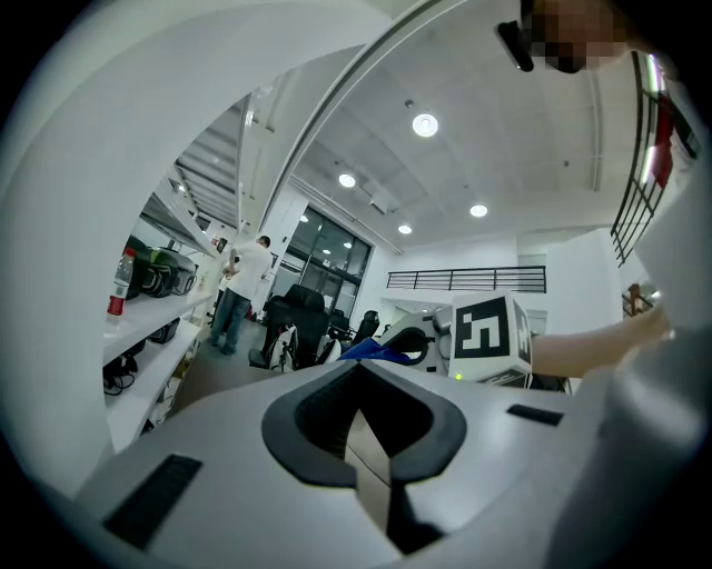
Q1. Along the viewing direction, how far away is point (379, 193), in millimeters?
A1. 5329 millimeters.

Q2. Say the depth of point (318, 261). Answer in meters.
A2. 6.079 meters.

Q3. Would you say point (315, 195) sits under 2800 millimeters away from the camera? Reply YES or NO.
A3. NO.

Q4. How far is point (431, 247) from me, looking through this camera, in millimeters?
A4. 6867 millimeters.

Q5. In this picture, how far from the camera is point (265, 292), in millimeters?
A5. 4676 millimeters.

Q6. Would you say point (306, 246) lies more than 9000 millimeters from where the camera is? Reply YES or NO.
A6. NO.

